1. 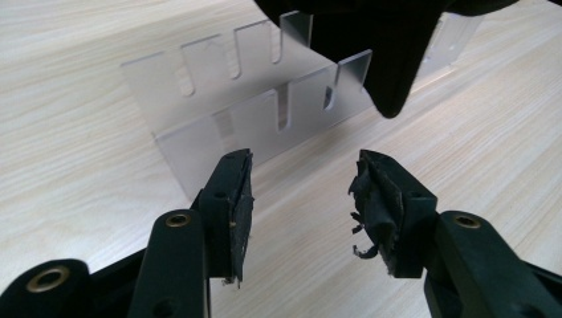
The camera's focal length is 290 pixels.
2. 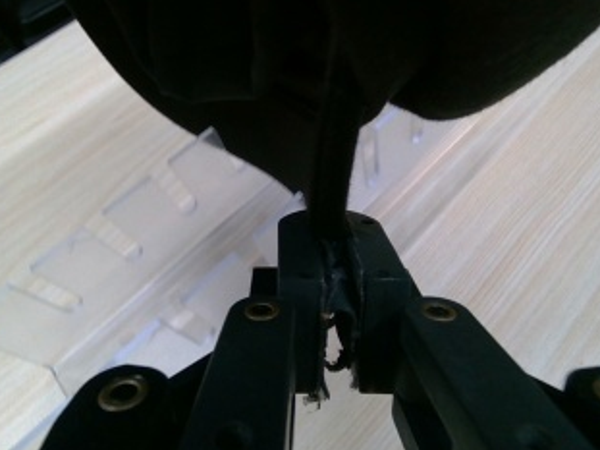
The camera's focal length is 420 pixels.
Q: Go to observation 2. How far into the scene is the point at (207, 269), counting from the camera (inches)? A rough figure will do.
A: 10 inches
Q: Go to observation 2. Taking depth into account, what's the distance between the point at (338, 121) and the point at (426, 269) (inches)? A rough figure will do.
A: 7 inches
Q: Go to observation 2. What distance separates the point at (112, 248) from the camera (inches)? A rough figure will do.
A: 8 inches
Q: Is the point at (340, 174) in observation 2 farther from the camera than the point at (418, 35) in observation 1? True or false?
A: false
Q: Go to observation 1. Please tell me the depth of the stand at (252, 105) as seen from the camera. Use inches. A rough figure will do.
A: 6 inches
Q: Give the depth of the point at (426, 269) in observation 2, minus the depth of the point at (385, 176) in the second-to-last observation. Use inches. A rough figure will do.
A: 6 inches
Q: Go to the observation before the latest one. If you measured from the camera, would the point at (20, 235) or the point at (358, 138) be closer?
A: the point at (20, 235)
